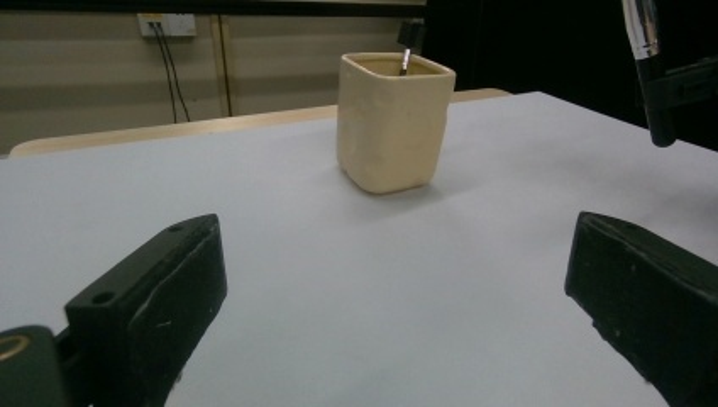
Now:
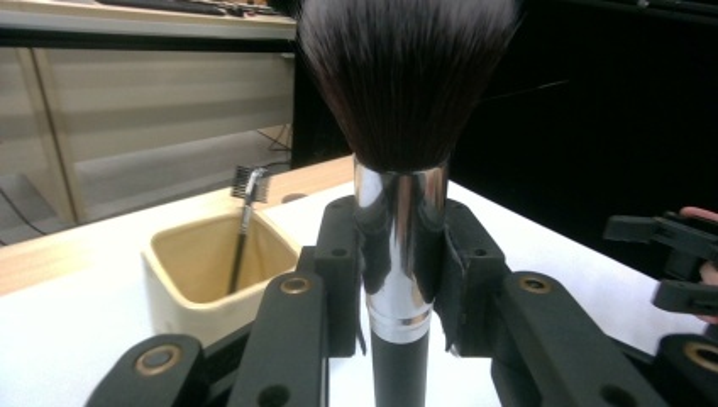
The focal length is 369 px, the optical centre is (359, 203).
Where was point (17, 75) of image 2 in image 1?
[210, 47]
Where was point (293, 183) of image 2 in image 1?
hidden
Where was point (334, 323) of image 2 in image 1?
on the gripper
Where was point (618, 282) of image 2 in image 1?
out of view
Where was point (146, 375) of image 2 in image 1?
on the gripper
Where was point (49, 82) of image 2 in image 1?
[229, 52]
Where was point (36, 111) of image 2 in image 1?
[219, 75]
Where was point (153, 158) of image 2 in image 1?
hidden
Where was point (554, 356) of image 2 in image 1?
on the gripper
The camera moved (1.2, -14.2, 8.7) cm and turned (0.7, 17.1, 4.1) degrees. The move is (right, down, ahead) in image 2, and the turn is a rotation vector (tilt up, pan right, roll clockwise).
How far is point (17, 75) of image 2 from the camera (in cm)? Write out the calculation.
In image 1: (210, 47)
Lens distortion: small
Corrected for the turn = (210, 47) rotated by (-0.7, -17.1, -4.1) degrees = (47, 39)
Disparity in y = 39 − 75 = -36 px
Pixels from centre = 39 − 203 = -164 px
Depth = (focal length × move down − pixels from centre × move ahead) ÷ disparity = (369 × (-14.2) − (-164) × 8.7) ÷ (-36) = (-5239.8 − (-1426.8)) ÷ (-36) = -3813 ÷ (-36) = 105.9 cm
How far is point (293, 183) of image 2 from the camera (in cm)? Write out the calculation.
In image 1: hidden, so can't triangulate
Depth by eye ≈ 57.1 cm
